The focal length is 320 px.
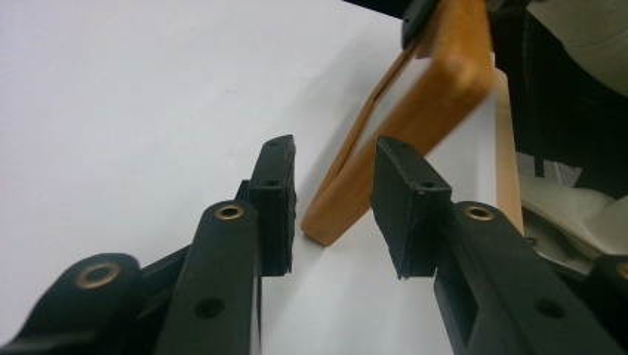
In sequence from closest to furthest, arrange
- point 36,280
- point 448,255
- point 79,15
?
point 448,255 → point 36,280 → point 79,15

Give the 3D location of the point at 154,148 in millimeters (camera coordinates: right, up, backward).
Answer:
(-108, 20, -217)

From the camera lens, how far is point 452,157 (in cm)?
28.3

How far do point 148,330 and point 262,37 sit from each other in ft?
1.222

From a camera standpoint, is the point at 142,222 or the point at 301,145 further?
the point at 301,145

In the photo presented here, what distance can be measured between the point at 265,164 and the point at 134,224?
121 millimetres

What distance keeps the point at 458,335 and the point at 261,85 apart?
0.910ft

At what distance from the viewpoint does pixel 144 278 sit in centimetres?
6.4

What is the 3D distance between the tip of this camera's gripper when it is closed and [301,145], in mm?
146

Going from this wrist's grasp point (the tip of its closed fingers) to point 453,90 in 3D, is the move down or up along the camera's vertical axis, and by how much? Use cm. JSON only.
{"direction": "up", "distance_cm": 2.2}

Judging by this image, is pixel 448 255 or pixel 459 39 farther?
pixel 459 39

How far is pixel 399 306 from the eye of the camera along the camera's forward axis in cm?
17.1

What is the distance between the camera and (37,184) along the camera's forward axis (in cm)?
18.0

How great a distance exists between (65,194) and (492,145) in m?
0.341

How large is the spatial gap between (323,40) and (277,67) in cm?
10.7

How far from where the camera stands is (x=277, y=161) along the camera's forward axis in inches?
3.70

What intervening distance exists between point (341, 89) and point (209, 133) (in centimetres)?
14.9

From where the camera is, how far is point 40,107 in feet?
0.733

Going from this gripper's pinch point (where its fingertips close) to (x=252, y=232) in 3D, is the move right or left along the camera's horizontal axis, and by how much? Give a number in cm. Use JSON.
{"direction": "left", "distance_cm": 1.8}

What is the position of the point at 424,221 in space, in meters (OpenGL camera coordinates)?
(0.027, -0.011, -0.078)

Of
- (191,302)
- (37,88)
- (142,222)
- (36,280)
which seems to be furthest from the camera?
(37,88)

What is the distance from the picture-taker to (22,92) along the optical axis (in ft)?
0.755

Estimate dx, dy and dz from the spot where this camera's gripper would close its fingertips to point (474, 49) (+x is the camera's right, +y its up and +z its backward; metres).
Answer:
(0.055, 0.043, -0.011)

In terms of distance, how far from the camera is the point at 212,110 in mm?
261

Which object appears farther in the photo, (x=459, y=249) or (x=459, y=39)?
(x=459, y=39)

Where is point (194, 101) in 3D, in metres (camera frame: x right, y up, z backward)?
(-0.099, 0.063, -0.265)

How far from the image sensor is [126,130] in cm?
22.4
